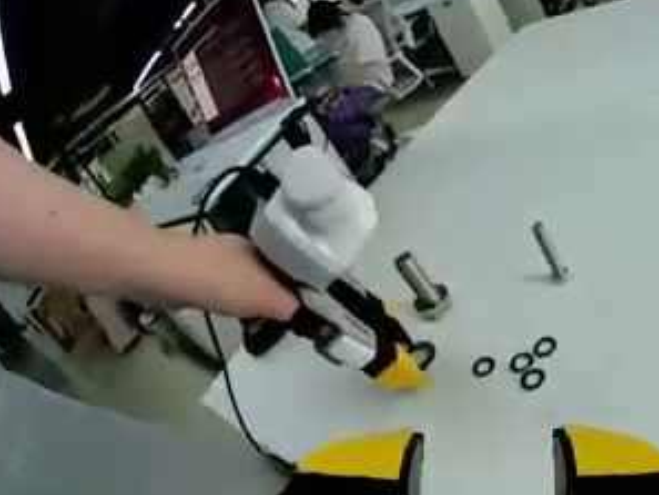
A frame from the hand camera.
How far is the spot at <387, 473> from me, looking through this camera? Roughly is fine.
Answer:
The camera is 9cm from the spot at <387, 473>.
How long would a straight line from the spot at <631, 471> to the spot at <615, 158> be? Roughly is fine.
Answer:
The distance is about 46cm.
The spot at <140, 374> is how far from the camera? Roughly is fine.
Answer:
Around 286cm.
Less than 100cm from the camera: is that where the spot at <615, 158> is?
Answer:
Yes.
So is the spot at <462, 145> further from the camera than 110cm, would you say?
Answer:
No.
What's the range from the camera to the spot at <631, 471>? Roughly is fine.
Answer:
Roughly 7cm from the viewpoint.
